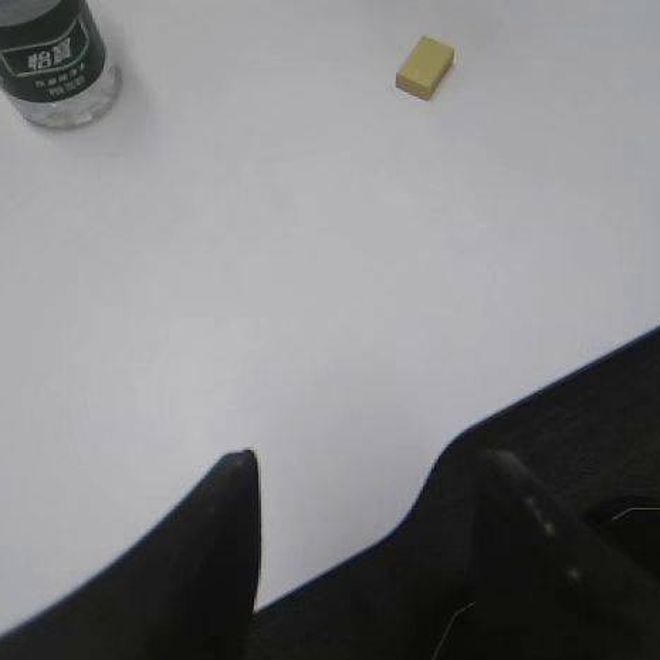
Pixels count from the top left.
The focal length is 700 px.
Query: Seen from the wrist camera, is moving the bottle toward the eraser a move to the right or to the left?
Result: right
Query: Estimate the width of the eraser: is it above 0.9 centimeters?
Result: Yep.
